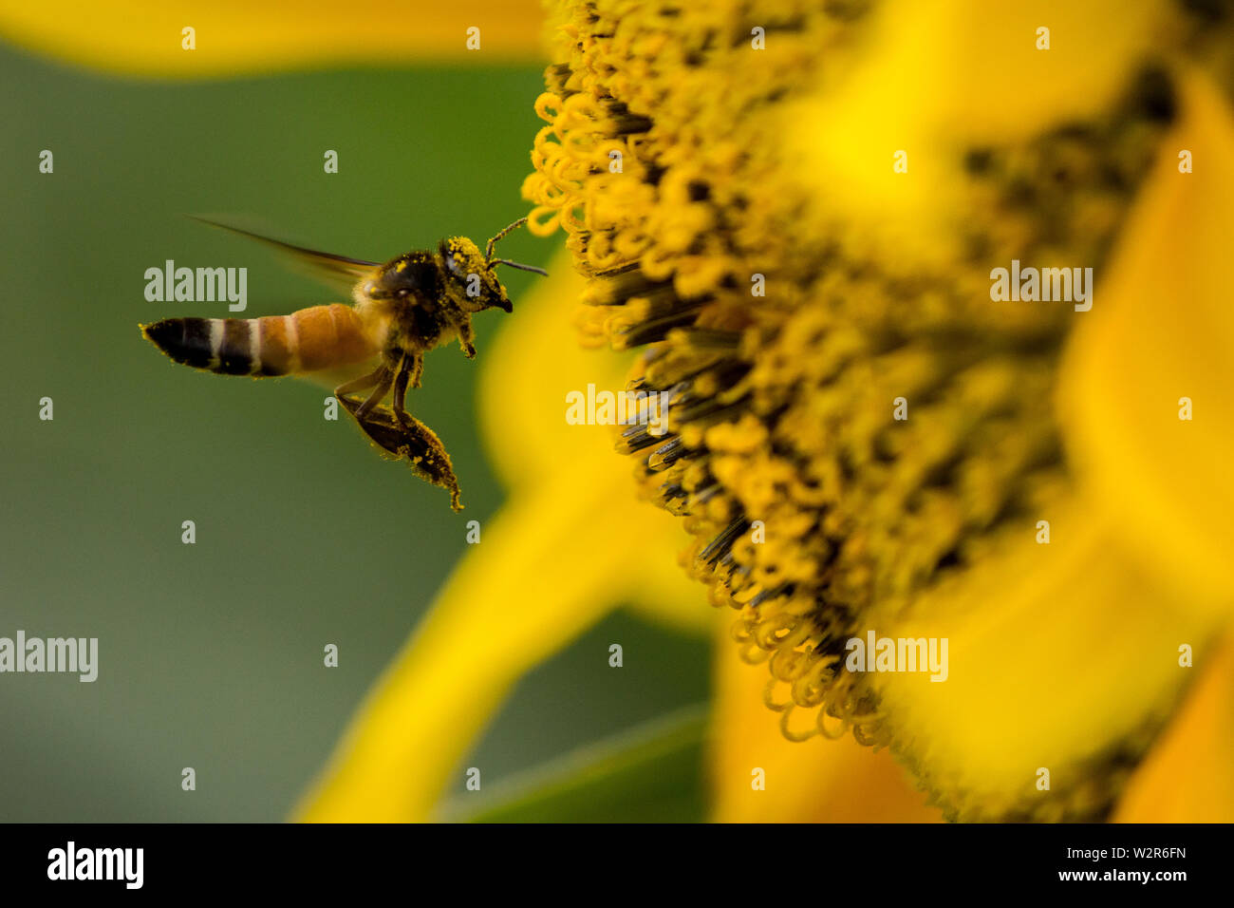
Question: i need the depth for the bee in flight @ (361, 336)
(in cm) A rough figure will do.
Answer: 9 cm.

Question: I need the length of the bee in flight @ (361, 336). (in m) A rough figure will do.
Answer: 0.02 m.

